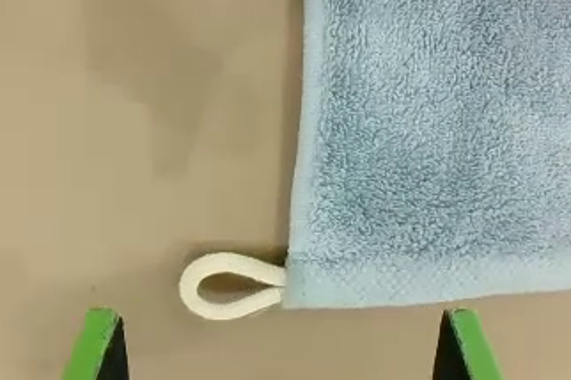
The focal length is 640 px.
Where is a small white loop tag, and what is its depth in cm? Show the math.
Location: (213, 265)
Endpoints: (179, 286), (282, 286)
Apparent size = 282 - 179 = 103 px
Actual size ≈ 3.1 cm
Depth = focal length · actual size / apparent size = 640 · 3.1 / 103 = 19.3 cm
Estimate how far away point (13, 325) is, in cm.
19.4
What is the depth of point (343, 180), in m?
0.182
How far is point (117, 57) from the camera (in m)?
0.163
